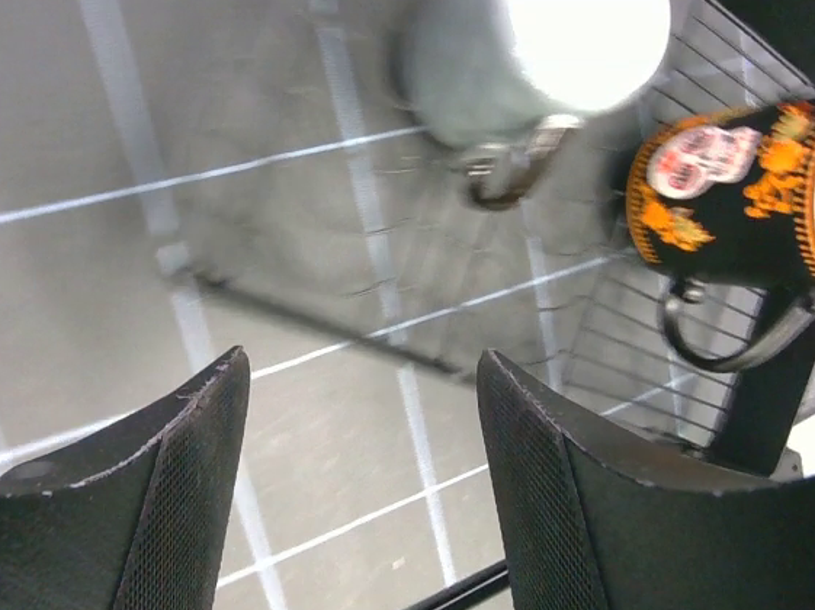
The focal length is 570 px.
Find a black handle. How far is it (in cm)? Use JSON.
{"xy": [684, 292], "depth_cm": 34.9}
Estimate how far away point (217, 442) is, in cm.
11.8
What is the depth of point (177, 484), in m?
0.09
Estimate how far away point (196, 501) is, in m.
0.10
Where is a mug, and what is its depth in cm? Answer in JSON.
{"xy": [730, 193], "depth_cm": 29.2}
